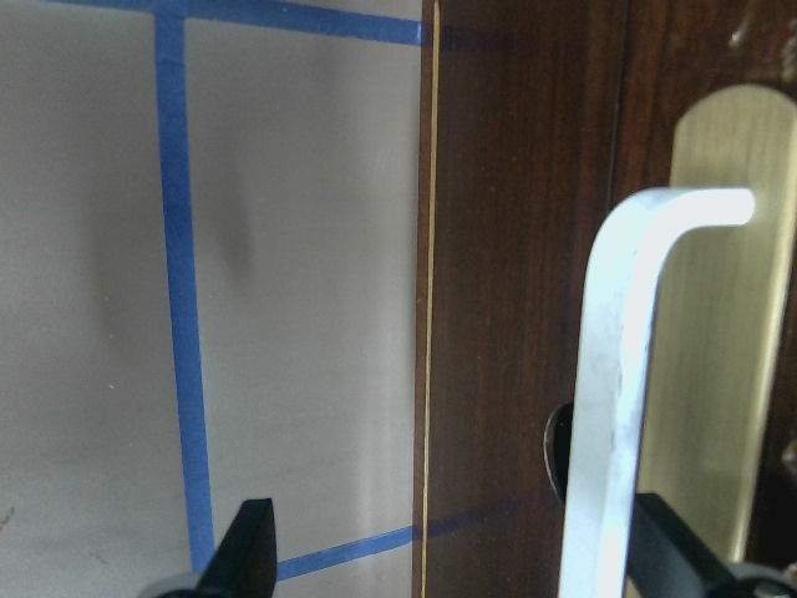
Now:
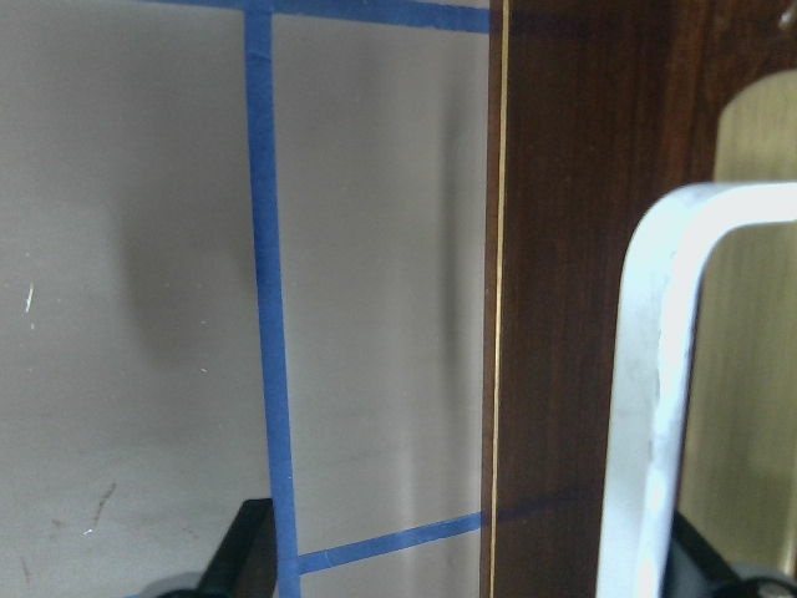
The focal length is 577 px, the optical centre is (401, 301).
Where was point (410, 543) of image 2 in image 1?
[337, 561]
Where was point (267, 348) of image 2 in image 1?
[181, 362]
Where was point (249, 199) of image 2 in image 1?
[161, 208]
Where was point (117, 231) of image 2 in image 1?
[15, 239]
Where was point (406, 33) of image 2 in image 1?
[327, 42]
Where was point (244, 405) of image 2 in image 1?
[157, 422]
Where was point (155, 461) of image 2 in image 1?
[58, 483]
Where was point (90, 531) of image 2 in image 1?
out of view
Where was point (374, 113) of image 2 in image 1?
[294, 122]
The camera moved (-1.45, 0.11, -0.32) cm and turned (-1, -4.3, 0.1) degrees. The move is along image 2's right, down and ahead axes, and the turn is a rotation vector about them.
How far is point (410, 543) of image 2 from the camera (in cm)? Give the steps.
Same point in image 1: (337, 561)
Lens distortion: small
Without the rotation = (337, 561) rotated by (1, 4.3, -0.1) degrees = (381, 548)
Parallax in x = 381 - 410 = -29 px
Pixels from centre = 381 - 401 = -20 px
Depth = (focal length * move right - pixels from centre * move ahead) / parallax = (577 * (-1.45) - (-20) * (-0.32)) / (-29) = (-836.65 - 6.4) / (-29) = -843.05 / (-29) = 29.1 cm
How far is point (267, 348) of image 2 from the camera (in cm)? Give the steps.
Same point in image 1: (181, 362)
Lens distortion: small
Without the rotation = (181, 362) rotated by (1, 4.3, -0.1) degrees = (230, 351)
Parallax in x = 230 - 267 = -37 px
Pixels from centre = 230 - 401 = -171 px
Depth = (focal length * move right - pixels from centre * move ahead) / parallax = (577 * (-1.45) - (-171) * (-0.32)) / (-37) = (-836.65 - 54.72) / (-37) = -891.37 / (-37) = 24.1 cm
